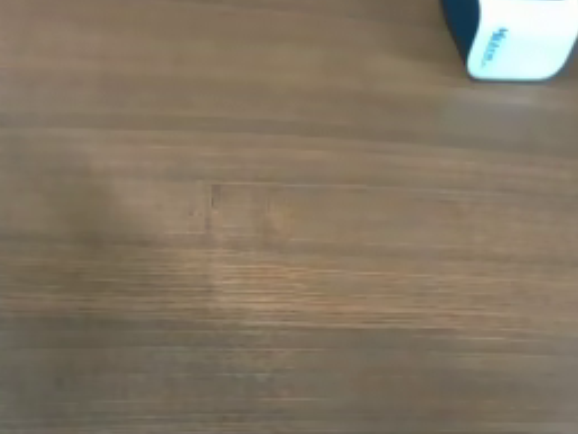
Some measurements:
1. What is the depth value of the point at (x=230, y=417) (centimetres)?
38.0 centimetres
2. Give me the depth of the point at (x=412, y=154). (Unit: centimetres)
52.7 centimetres
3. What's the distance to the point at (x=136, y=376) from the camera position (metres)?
0.385 metres
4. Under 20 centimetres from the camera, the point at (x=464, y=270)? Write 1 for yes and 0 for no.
0
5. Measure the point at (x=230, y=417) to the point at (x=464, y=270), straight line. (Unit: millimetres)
184 millimetres
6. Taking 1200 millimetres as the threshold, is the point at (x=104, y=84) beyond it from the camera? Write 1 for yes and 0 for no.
0
